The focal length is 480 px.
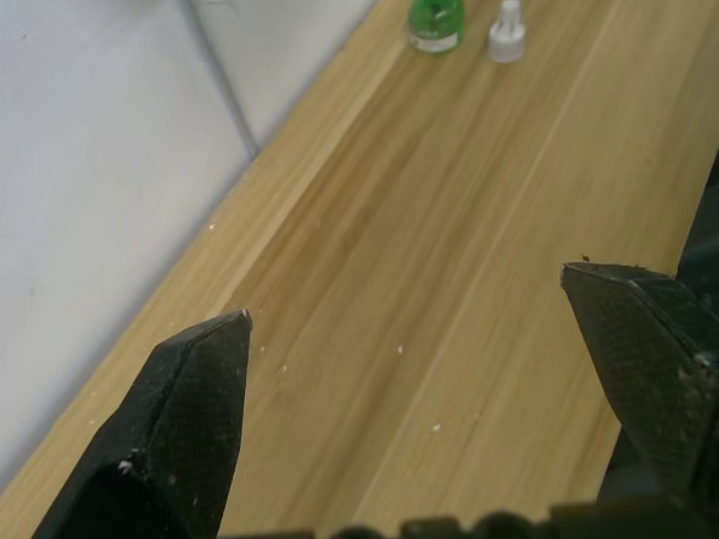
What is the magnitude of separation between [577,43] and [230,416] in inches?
17.30

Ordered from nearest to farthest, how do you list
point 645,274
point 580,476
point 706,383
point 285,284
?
point 706,383, point 645,274, point 580,476, point 285,284

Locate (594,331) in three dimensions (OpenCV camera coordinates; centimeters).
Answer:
(4.5, 1.2, 9.1)

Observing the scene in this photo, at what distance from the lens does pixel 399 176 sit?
14.54 inches

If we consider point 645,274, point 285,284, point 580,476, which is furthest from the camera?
point 285,284

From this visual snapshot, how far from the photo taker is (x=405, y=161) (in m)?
0.38

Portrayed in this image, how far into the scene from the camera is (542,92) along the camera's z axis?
38.6 centimetres

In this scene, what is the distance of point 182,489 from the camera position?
6.5 cm

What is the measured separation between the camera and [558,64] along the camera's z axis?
39.7 centimetres

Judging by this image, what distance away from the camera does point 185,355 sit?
7.6 cm

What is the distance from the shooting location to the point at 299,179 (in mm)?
384

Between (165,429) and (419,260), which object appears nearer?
(165,429)

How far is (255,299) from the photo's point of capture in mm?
339

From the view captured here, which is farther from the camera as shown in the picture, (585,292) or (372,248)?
(372,248)

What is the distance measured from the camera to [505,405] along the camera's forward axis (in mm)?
285

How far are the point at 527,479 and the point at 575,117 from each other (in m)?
0.27

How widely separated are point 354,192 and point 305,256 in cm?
6.4

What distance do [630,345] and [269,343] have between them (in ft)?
0.88

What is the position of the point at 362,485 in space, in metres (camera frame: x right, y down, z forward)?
(0.002, 0.125, 0.274)

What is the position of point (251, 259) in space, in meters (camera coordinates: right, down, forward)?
(-0.079, -0.007, 0.355)

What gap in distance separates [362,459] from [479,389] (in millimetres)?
82

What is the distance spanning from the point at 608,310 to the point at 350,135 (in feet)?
1.10

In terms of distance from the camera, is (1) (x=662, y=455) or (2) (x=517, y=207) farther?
(2) (x=517, y=207)
